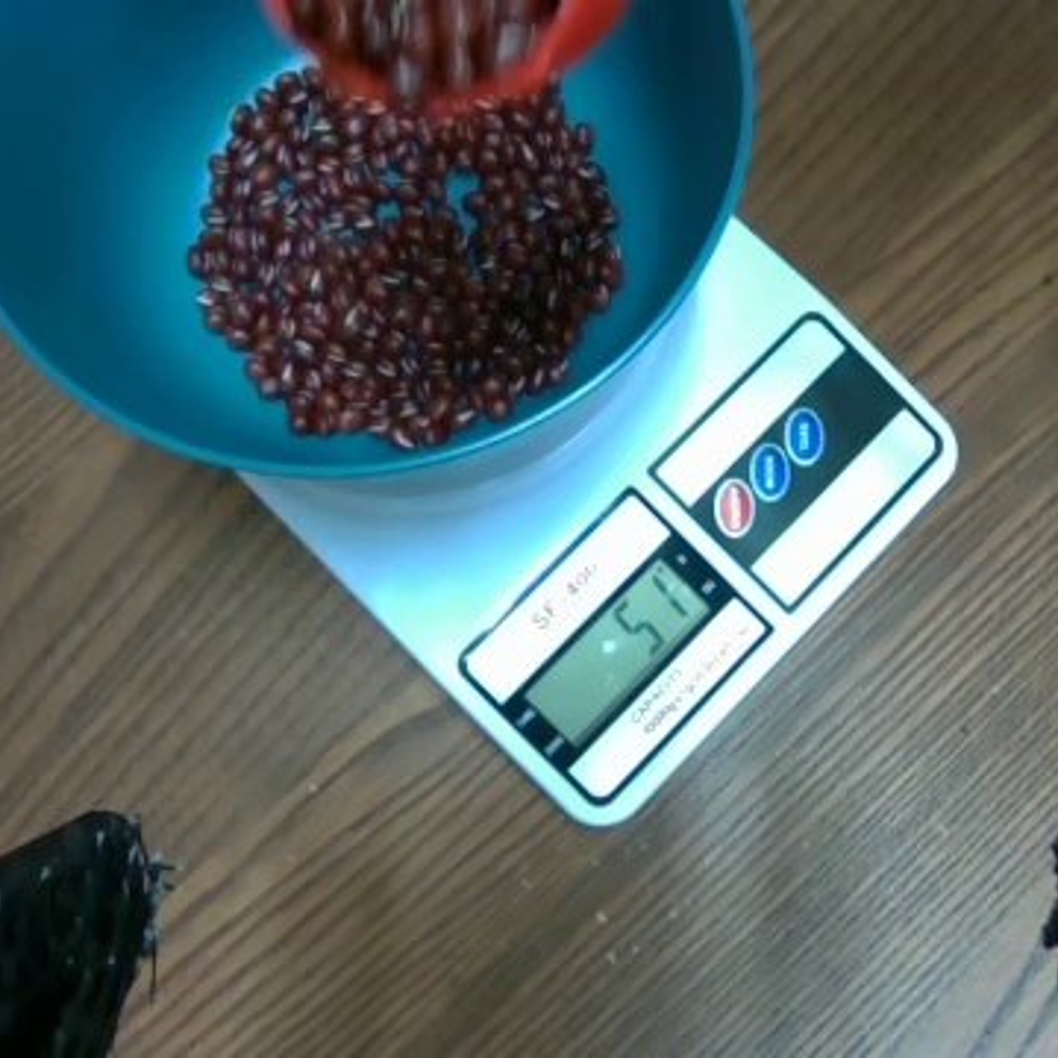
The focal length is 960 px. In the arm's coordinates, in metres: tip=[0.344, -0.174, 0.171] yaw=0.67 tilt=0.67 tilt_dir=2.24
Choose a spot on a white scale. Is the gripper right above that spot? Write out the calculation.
White scale: pixel (606, 562)
Spot straight below the gripper: (609, 786)
Error right in the picture ≈ -0.001 m
Error up in the picture ≈ 0.058 m
Picture right, in the arm's axes = (cos(yaw), sin(yaw)) = (cos(0.67), sin(0.67)) = (0.784, 0.621)
Picture up, in the arm's axes = (-sin(yaw), cos(yaw)) = (-0.621, 0.784)
Move = error right × picture right + error up × picture up = -0.001 × (0.784, 0.621) + 0.058 × (-0.621, 0.784) = (-0.037, 0.045) m
New position = tip + move = (0.344, -0.174) + (-0.037, 0.045) = (0.307, -0.129) m
Distance to move = √((-0.037)² + 0.045²) = 0.058 m
Lined up (within 0.02 m)? 0.058 ≥ 0.02, so no
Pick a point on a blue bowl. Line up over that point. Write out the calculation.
Blue bowl: pixel (92, 89)
Spot straight below the gripper: (609, 786)
Error right in the picture ≈ -0.126 m
Error up in the picture ≈ 0.164 m
Picture right, in the arm's axes = (cos(yaw), sin(yaw)) = (cos(0.67), sin(0.67)) = (0.784, 0.621)
Picture up, in the arm's axes = (-sin(yaw), cos(yaw)) = (-0.621, 0.784)
Move = error right × picture right + error up × picture up = -0.126 × (0.784, 0.621) + 0.164 × (-0.621, 0.784) = (-0.201, 0.050) m
New position = tip + move = (0.344, -0.174) + (-0.201, 0.050) = (0.143, -0.124) m
Distance to move = √((-0.201)² + 0.050²) = 0.207 m
Lined up already (within 0.02 m)? 0.207 ≥ 0.02, so no
